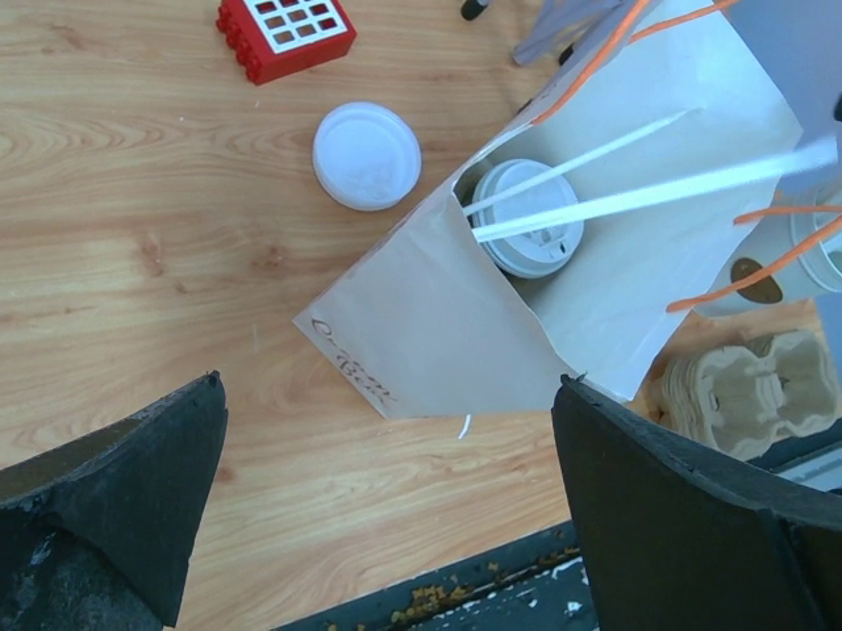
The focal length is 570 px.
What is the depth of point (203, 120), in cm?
45.9
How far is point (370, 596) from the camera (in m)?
0.449
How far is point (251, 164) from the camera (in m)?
0.468
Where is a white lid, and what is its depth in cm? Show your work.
Pixel: (366, 145)
Endpoints: (313, 155), (420, 155)
Apparent span = 420 - 313 = 107 px
True span: about 9.3 cm
Depth = focal length * true span / apparent span = 570 * 9.3 / 107 = 49.5 cm
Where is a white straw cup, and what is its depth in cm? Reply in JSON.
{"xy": [824, 272], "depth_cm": 51.1}
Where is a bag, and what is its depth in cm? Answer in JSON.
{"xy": [451, 341], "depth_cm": 28.7}
